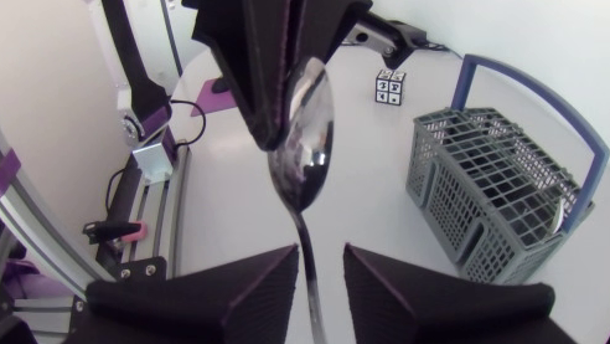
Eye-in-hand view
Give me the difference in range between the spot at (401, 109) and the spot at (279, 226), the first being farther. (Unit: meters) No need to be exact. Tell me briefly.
Looks like 0.21 metres.
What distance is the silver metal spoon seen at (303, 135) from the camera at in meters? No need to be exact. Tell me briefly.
The depth is 0.08 metres.
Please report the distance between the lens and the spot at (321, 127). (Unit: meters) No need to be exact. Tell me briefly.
That's 0.08 metres.
